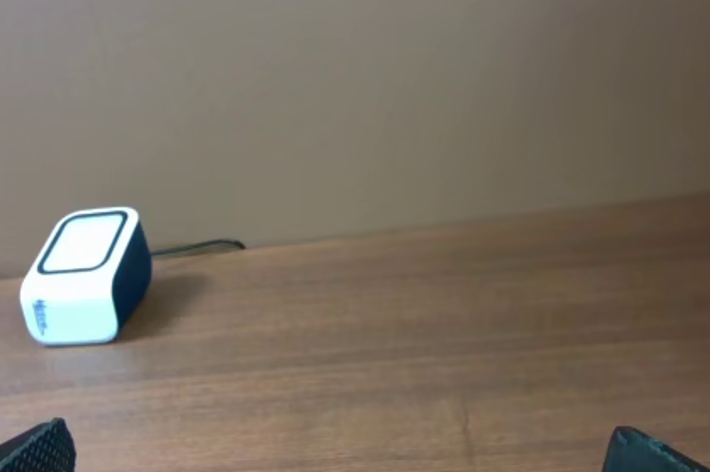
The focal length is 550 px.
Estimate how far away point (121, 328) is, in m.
0.502
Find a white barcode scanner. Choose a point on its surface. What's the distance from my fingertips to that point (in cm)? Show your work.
Where the fingertips would meet: at (337, 451), depth: about 9.5 cm
White barcode scanner: at (89, 277), depth: about 48.1 cm
Forward = object depth - fingertip depth = 48.1 - 9.5 = 38.6 cm
Right of the fingertips: about -21.8 cm
Down from the fingertips: about -1.0 cm
Total distance = sqrt(forward^2 + right^2 + down^2) = sqrt(38.6^2 + (-21.8)^2 + (-1.0)^2) = 44.3 cm
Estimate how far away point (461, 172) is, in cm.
61.0
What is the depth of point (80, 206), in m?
0.630
